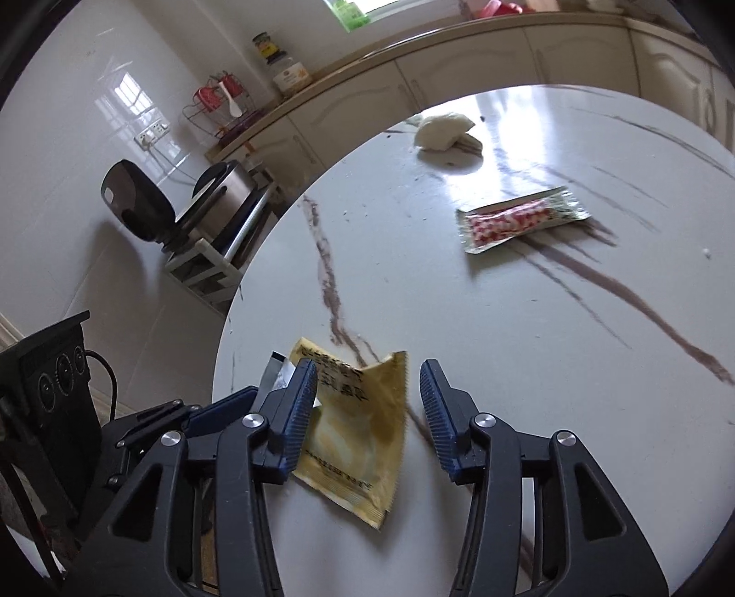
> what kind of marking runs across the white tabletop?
brown marble-like veins
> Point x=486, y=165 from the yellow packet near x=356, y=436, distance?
Approximately 7.9 inches.
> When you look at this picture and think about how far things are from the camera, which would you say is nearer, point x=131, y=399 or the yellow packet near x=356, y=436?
The yellow packet near x=356, y=436.
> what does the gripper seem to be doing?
picking up a packet from the table
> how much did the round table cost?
i can't tell the table's price from a photo.
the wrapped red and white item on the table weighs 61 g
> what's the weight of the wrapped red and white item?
61 g
